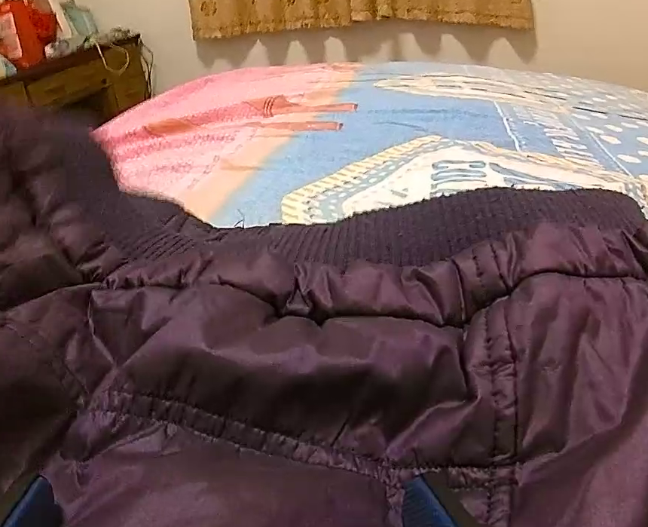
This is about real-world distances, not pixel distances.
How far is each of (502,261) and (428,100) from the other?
552 millimetres

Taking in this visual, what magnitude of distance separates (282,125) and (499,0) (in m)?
1.49

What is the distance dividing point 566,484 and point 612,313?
0.253ft

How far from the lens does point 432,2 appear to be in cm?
160.5

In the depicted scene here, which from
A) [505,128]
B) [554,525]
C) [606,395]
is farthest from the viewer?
[505,128]

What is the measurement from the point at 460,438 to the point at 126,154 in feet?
1.74

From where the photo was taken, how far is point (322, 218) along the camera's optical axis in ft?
1.12

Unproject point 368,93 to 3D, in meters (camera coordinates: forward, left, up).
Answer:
(0.738, -0.082, 0.282)

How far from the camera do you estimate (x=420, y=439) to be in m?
0.16

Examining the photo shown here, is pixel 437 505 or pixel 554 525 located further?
pixel 554 525

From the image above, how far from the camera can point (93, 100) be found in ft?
5.99

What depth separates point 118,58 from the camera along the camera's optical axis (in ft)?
6.05

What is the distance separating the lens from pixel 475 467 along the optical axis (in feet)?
0.51

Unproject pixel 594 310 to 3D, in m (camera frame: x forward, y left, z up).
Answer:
(0.175, -0.117, -0.014)

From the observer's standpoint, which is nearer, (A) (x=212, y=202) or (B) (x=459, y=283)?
(B) (x=459, y=283)

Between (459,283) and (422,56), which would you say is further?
(422,56)

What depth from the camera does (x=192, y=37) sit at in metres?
1.96

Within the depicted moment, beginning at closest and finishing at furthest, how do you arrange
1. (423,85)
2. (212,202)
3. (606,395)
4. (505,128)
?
(606,395) → (212,202) → (505,128) → (423,85)

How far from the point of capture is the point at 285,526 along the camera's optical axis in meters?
0.11

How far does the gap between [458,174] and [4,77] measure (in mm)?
1599

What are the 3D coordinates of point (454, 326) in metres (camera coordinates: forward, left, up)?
(0.193, -0.056, -0.025)

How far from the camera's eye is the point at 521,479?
0.15m

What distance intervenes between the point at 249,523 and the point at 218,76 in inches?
43.94
